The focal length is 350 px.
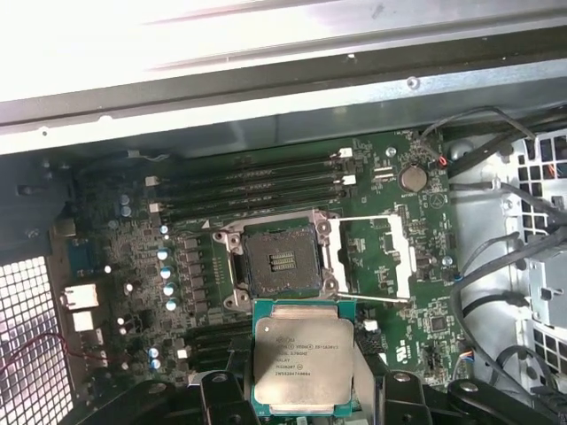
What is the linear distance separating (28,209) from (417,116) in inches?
9.97

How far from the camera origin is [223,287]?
0.941 ft

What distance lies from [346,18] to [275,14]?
2.38 inches

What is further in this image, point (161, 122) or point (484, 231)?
point (484, 231)

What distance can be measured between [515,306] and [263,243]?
0.754ft

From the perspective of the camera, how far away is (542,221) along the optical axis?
273 millimetres

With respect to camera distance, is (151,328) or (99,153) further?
(151,328)

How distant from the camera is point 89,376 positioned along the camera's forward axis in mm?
270

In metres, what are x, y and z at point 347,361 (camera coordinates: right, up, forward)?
(0.027, -0.061, 0.148)

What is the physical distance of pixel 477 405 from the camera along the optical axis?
9.4 cm

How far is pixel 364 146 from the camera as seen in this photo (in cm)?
28.4

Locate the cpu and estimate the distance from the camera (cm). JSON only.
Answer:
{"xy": [302, 359], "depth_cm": 14.7}

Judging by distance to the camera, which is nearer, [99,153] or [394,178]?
[99,153]

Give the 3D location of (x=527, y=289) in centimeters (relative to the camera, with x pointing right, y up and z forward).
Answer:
(21.2, -6.3, 30.1)

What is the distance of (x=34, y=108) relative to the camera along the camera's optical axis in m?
0.128

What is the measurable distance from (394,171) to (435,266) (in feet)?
0.286

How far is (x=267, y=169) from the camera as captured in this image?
0.280m

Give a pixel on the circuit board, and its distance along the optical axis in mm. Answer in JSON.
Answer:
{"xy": [372, 208], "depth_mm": 287}

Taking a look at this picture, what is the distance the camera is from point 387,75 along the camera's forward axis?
0.132m
